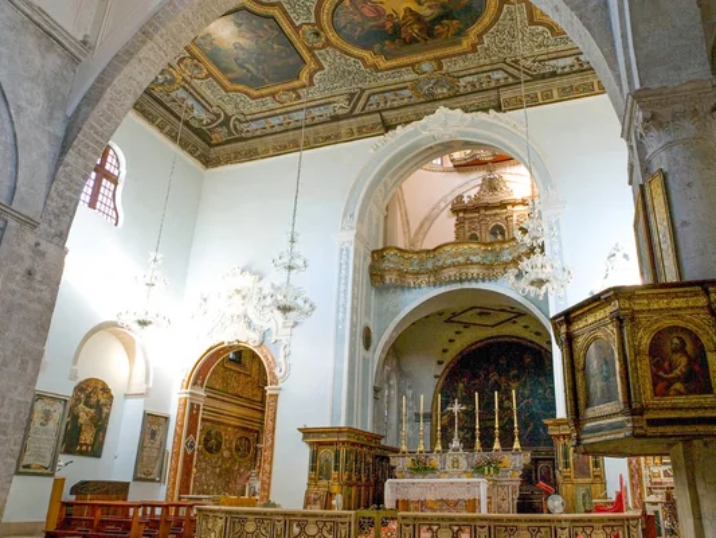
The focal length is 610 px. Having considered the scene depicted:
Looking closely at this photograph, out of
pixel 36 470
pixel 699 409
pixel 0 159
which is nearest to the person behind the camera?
pixel 699 409

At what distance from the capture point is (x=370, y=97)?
48.3 ft

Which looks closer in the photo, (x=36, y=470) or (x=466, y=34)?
(x=36, y=470)

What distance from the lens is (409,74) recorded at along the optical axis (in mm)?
14017

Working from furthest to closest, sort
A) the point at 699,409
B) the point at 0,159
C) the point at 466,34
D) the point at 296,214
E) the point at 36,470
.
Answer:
the point at 296,214
the point at 466,34
the point at 36,470
the point at 0,159
the point at 699,409

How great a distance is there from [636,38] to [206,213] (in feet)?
42.1

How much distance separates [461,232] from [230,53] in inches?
346

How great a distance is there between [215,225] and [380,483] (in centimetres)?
754

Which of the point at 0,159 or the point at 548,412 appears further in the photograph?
the point at 548,412

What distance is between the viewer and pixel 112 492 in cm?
1191

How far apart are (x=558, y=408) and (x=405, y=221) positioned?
343 inches

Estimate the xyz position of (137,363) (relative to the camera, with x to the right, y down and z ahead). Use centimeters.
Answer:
(-489, 210, 1356)

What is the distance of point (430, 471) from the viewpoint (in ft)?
38.3

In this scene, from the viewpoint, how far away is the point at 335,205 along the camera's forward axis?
14718 mm

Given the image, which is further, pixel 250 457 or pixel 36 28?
pixel 250 457

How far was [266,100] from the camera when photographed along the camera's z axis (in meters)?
15.0

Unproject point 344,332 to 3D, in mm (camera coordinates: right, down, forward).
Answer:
(-292, 1387, 13289)

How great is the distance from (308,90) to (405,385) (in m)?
8.56

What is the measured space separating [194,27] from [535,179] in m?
7.57

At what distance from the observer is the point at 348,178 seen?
1486cm

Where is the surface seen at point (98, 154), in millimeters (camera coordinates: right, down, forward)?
(-3431, -1520, 8090)

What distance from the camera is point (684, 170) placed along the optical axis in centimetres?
430

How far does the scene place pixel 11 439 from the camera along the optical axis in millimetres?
6629
